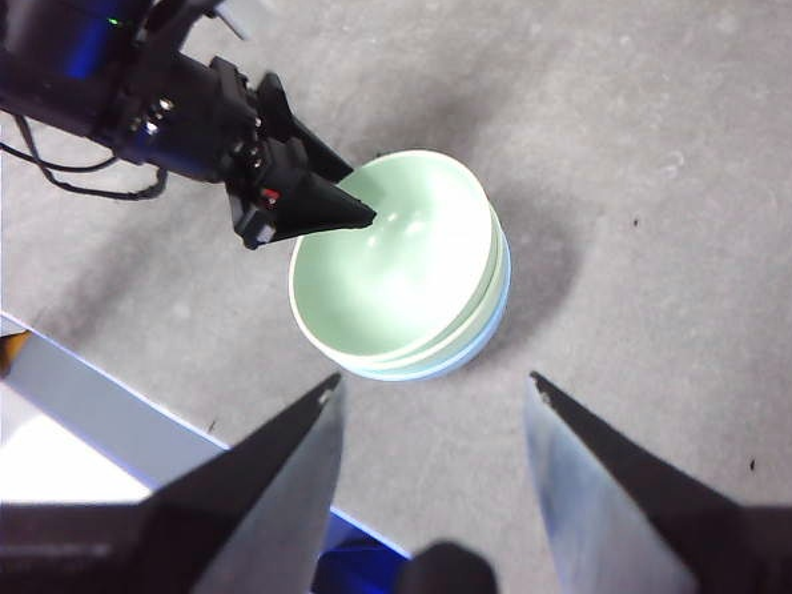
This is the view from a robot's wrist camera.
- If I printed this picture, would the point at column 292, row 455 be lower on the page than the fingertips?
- yes
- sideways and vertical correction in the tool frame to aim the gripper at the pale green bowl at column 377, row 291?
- left: 40 mm, down: 89 mm
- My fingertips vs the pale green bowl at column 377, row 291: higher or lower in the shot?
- lower
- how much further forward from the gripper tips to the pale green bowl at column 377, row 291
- 264 mm
